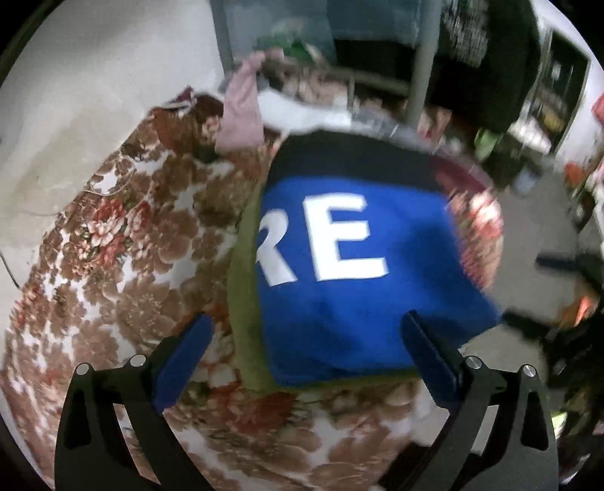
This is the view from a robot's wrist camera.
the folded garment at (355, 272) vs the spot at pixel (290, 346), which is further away The folded garment at (355, 272) is the farther one.
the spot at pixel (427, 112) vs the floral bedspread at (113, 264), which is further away The spot at pixel (427, 112) is the farther one.
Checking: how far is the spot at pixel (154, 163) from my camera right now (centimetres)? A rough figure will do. Estimated at 64 centimetres.
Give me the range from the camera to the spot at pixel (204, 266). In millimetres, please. 475 millimetres from the camera.
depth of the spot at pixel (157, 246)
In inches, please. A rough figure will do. Depth: 20 inches.
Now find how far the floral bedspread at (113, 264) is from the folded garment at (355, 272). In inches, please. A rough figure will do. Estimated: 25 inches.
